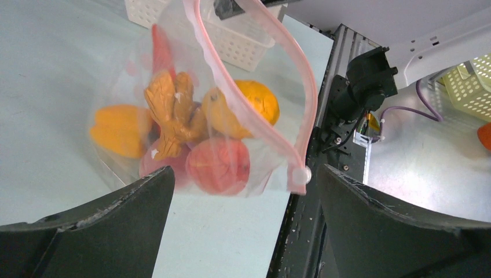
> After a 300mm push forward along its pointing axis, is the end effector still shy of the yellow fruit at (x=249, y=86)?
Nope.
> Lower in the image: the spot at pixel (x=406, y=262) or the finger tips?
The spot at pixel (x=406, y=262).
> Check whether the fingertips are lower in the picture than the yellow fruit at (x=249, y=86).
Yep.
